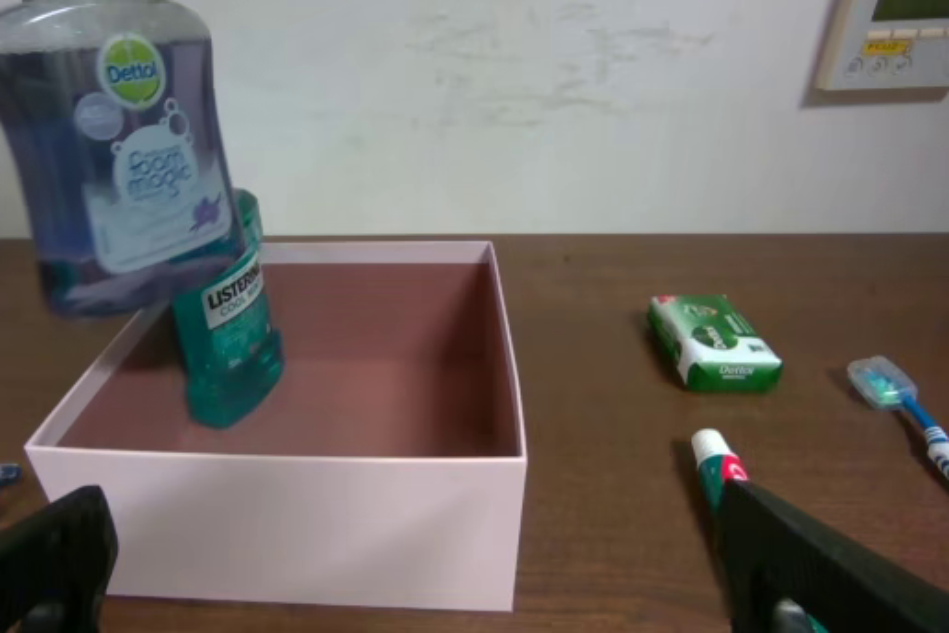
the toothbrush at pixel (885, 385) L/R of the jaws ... right
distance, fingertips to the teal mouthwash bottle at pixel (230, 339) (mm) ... 273
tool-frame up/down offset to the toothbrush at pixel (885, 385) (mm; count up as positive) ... -129
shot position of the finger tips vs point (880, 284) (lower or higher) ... lower
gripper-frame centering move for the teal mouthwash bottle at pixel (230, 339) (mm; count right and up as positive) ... [-100, -95]
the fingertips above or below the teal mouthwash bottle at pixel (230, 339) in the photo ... below
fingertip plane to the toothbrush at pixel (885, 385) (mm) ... 241
